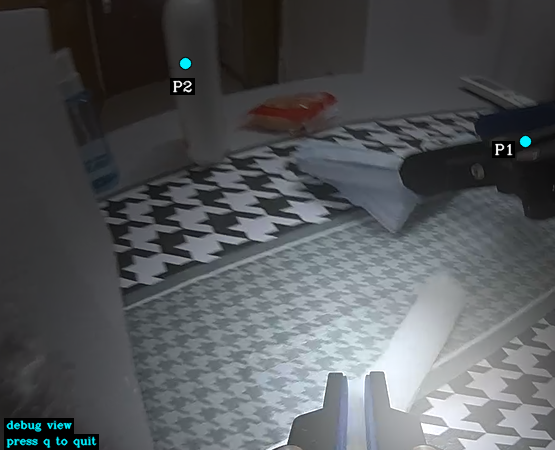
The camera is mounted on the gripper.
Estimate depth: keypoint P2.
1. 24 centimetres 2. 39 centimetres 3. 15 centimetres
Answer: 1
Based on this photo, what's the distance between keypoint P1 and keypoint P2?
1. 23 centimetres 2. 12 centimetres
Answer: 1
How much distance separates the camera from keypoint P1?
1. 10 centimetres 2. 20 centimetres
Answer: 1
